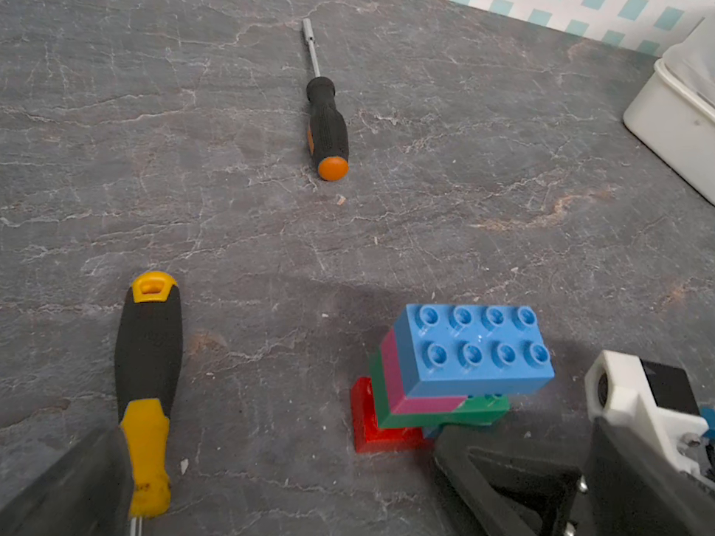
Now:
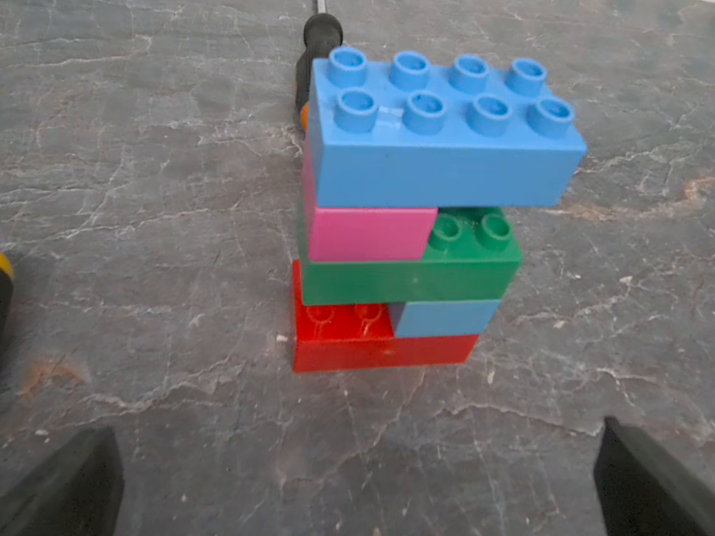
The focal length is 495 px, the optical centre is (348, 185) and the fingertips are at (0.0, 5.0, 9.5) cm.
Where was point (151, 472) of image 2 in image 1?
[271, 390]
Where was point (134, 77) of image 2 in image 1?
[192, 130]
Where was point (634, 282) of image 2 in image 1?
[518, 271]
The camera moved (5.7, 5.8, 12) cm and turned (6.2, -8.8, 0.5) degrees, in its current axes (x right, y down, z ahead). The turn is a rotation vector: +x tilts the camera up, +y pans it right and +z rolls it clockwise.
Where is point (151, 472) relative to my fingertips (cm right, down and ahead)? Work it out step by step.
Match in image 1: (271, 390)
Lens distortion: small
Corrected for the turn = (271, 390) rotated by (-6.2, 8.8, -0.5) degrees = (348, 453)
Disparity in x = 348 - 151 = 197 px
Pixels from centre = 348 - 348 = 0 px
Depth = (focal length × move right - pixels from centre × move ahead) / disparity = (495 × 5.7 - 0 × 12) / 197 = (2821.5 - 0) / 197 = 2821.5 / 197 = 14.3 cm
Right of the camera ≈ -5.7 cm
Down from the camera ≈ 7.8 cm
From the fingertips = (right, down, depth) - fingertips = (-5.7, 7.8, 14.3) - (0.0, 5.0, 9.5) = (-5.7, 2.8, 4.8) cm
Would the fingertips close on that exact spot? no
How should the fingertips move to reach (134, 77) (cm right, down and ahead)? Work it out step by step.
Match in image 1: (192, 130)
Lens distortion: small
Corrected for the turn = (192, 130) rotated by (-6.2, 8.8, -0.5) degrees = (273, 186)
Disparity in x = 273 - 134 = 139 px
Pixels from centre = 273 - 348 = -75 px
Depth = (focal length × move right - pixels from centre × move ahead) / disparity = (495 × 5.7 - (-75) × 12) / 139 = (2821.5 - (-900)) / 139 = 3721.5 / 139 = 26.8 cm
Right of the camera ≈ -11.6 cm
Down from the camera ≈ -5.5 cm
From the fingertips = (right, down, depth) - fingertips = (-11.6, -5.5, 26.8) - (0.0, 5.0, 9.5) = (-11.6, -10.5, 17.3) cm
Would the fingertips close on that exact spot? no
